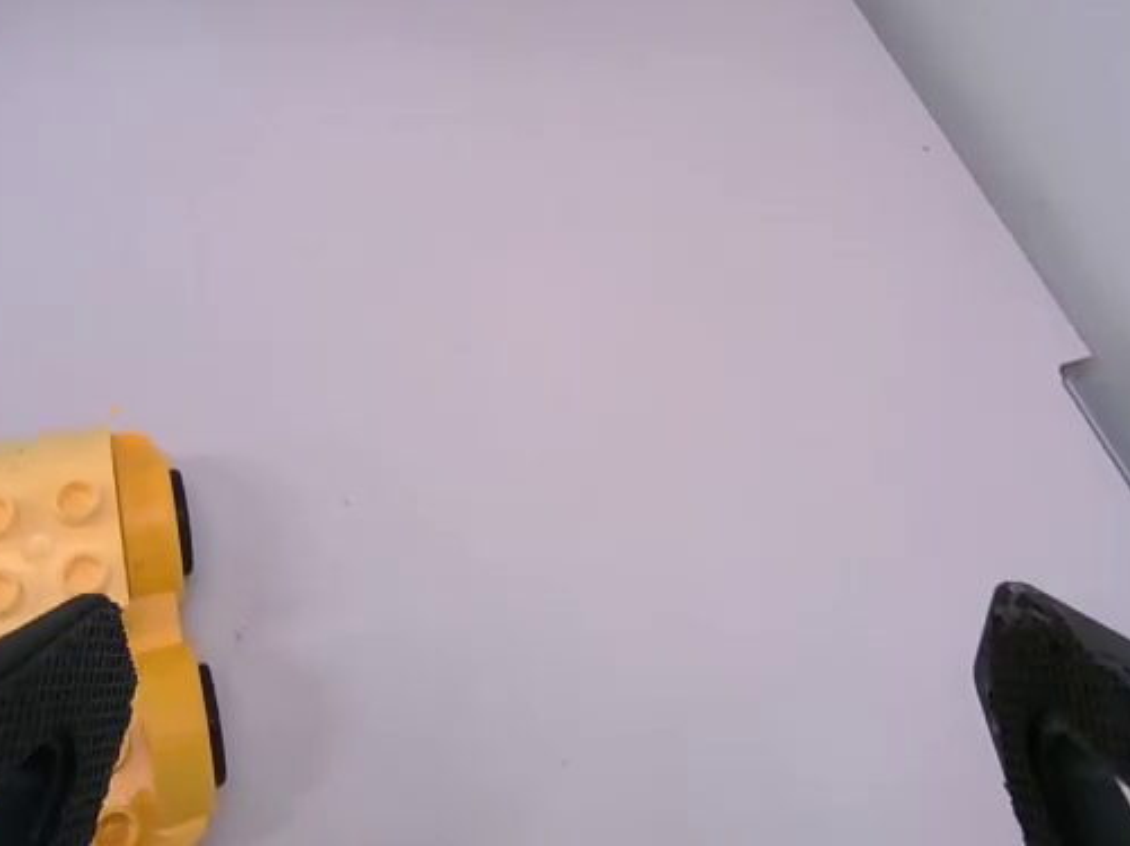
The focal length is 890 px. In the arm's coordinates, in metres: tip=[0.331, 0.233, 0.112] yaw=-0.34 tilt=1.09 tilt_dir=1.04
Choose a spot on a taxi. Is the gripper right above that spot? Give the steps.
Taxi: at (39, 542)
Spot straight below the gripper: (338, 795)
Offset right in the image ≈ -0.072 m
Offset up in the image ≈ 0.039 m
Image right, in the arm's axes = (cos(yaw), sin(yaw)) = (cos(-0.34), sin(-0.34)) = (0.943, -0.333)
Image up, in the arm's axes = (-sin(yaw), cos(yaw)) = (0.333, 0.943)
Move = offset right × image right + offset up × image up = -0.072 × (0.943, -0.333) + 0.039 × (0.333, 0.943) = (-0.055, 0.061) m
Target = tip + move = (0.331, 0.233) + (-0.055, 0.061) = (0.276, 0.294) m
Distance to move = √((-0.055)² + 0.061²) = 0.082 m
Lined up (within 0.02 m)? 0.082 ≥ 0.02, so no
